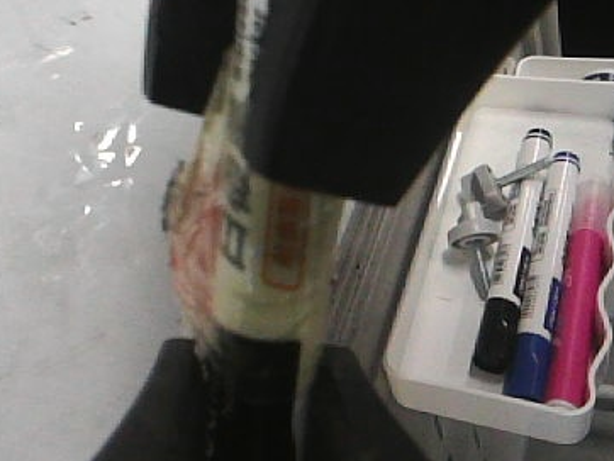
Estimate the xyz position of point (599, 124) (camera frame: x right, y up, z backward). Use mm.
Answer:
(162, 59, -472)

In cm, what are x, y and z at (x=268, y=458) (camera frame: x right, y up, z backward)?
(-0.5, -2.8, -10.4)

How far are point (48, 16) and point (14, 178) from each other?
0.150 feet

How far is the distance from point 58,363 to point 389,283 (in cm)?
9.0

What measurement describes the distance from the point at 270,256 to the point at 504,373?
0.311 meters

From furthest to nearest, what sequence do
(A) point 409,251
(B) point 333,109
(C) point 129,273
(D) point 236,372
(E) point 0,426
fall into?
(A) point 409,251 → (C) point 129,273 → (E) point 0,426 → (D) point 236,372 → (B) point 333,109

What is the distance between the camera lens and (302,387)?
0.102 m

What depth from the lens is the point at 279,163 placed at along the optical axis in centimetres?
8.3

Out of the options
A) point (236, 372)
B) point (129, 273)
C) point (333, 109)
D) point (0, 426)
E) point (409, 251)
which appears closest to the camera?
point (333, 109)

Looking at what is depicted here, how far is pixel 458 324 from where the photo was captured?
1.329ft

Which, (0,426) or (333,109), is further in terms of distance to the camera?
(0,426)

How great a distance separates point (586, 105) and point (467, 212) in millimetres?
109

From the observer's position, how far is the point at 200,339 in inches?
4.19

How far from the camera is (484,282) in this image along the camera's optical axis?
0.411 meters

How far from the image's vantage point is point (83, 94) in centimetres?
19.9

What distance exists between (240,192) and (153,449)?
2.8 centimetres

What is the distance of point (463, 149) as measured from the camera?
471 mm

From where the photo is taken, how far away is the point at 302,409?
10.5 cm

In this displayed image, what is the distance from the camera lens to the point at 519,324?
0.390 m

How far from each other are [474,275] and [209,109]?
328 mm

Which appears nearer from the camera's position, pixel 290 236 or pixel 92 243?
pixel 290 236

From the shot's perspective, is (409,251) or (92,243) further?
(409,251)

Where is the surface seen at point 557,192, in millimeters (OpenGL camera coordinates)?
(126, 20, -431)
